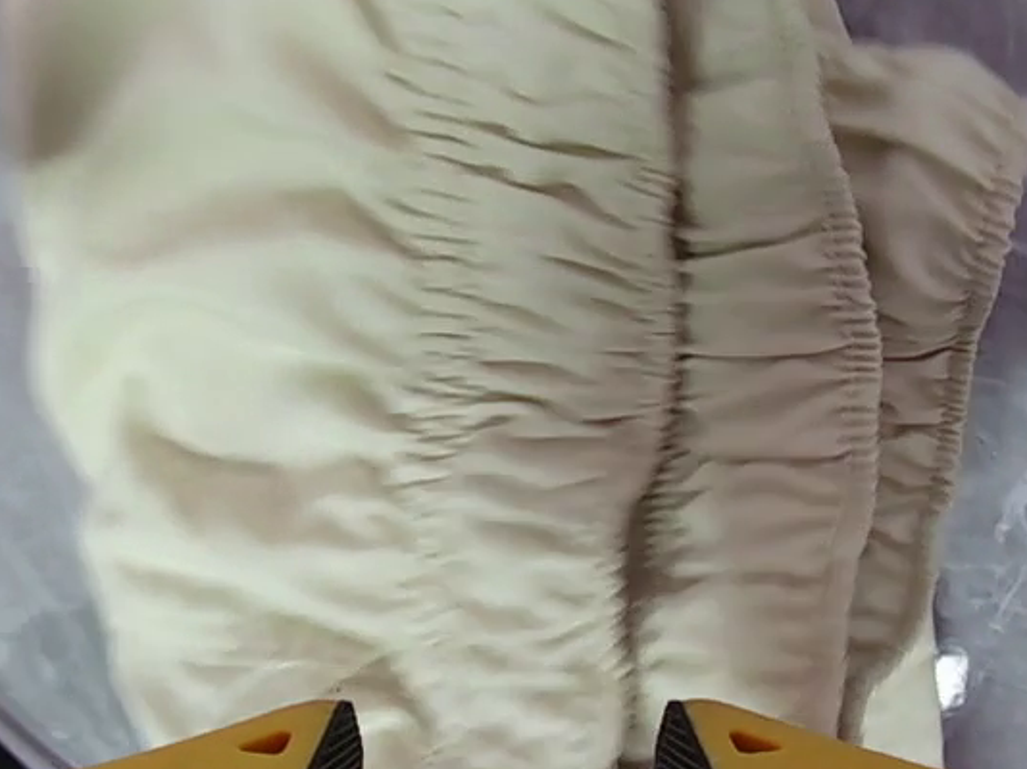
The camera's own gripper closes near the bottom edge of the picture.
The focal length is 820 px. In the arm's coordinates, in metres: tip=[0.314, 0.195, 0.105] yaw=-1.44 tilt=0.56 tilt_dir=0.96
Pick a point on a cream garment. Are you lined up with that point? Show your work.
Cream garment: at (308, 398)
Going straight down, the gripper lands at: (645, 577)
Offset right in the image ≈ -0.064 m
Offset up in the image ≈ 0.030 m
Image right, in the arm's axes = (cos(yaw), sin(yaw)) = (cos(-1.44), sin(-1.44)) = (0.130, -0.991)
Image up, in the arm's axes = (-sin(yaw), cos(yaw)) = (0.991, 0.130)
Move = offset right * image right + offset up * image up = -0.064 * (0.130, -0.991) + 0.030 * (0.991, 0.130) = (0.021, 0.067) m
Goal = tip + move = (0.314, 0.195) + (0.021, 0.067) = (0.335, 0.262) m
Length of the move = sqrt(0.021^2 + 0.067^2) = 0.070 m
Lined up (within 0.02 m)? 0.070 >= 0.02, so no
